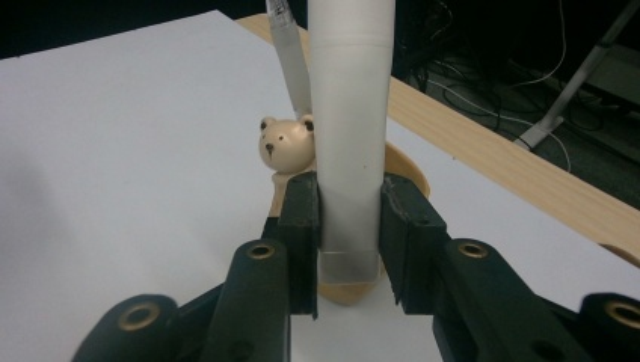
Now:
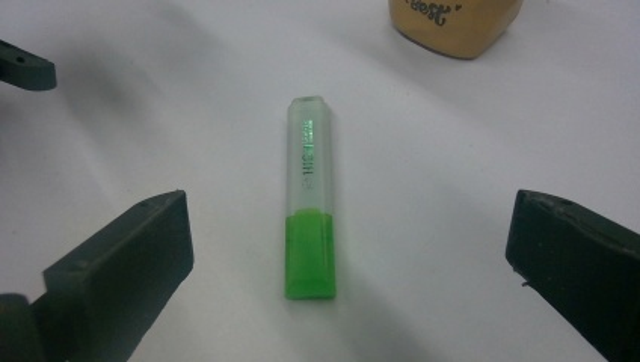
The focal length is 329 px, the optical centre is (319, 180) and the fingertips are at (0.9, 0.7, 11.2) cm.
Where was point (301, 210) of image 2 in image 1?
out of view
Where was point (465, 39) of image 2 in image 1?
[349, 290]
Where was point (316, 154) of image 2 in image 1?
out of view
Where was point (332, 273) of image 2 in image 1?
out of view
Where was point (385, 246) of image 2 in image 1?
out of view
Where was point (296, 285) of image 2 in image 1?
out of view
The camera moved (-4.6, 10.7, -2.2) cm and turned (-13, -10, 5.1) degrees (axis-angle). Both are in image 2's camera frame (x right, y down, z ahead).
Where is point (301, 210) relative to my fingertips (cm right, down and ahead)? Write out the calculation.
Same point in image 1: out of view, so can't triangulate
Depth ≈ 16.6 cm
Right of the camera = (x - centre x) * depth / focal length = (301 - 319) * 16.6 / 329 = -0.9 cm
Down from the camera = (y - centre y) * depth / focal length = (210 - 180) * 16.6 / 329 = 1.5 cm
From the fingertips = (right, down, depth) - fingertips = (-0.9, 1.5, 16.6) - (0.9, 0.7, 11.2) = (-1.8, 0.8, 5.4) cm
Between the fingers? no
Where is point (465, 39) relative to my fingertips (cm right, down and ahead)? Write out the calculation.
Same point in image 1: (349, 290)
Lens distortion: small
Without the rotation = (349, 290) rotated by (13, 10, -5.1) degrees = (412, 208)
Parallax in y = 208 - 39 = 169 px
Pixels from centre = 208 - 180 = 28 px
Depth = (focal length * move down - pixels from centre * move ahead) / parallax = (329 * 10.7 - 28 * (-2.2)) / 169 = (3520.3 - (-61.6)) / 169 = 3581.9 / 169 = 21.2 cm
Right of the camera = (x - centre x) * depth / focal length = (465 - 319) * 21.2 / 329 = 9.4 cm
Down from the camera = (y - centre y) * depth / focal length = (39 - 180) * 21.2 / 329 = -9.1 cm
From the fingertips = (right, down, depth) - fingertips = (9.4, -9.1, 21.2) - (0.9, 0.7, 11.2) = (8.5, -9.8, 10.0) cm
Between the fingers? no
